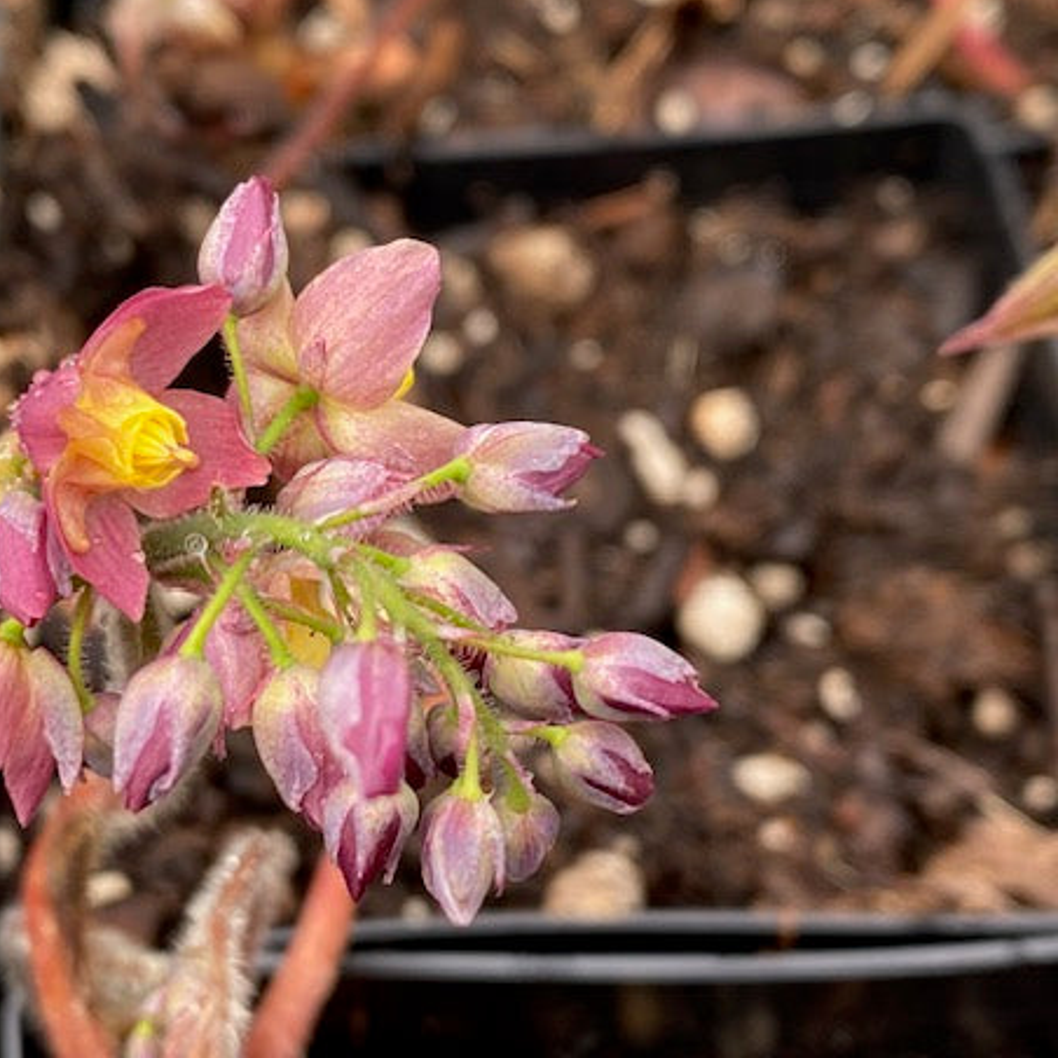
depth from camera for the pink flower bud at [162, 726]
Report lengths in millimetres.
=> That's 132 millimetres.
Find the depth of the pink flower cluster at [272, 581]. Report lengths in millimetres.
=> About 142 millimetres from the camera.
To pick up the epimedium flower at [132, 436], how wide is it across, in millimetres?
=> Approximately 15 millimetres.
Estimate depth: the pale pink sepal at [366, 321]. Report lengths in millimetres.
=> 142 millimetres.
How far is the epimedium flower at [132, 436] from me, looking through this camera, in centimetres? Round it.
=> 14 centimetres from the camera.
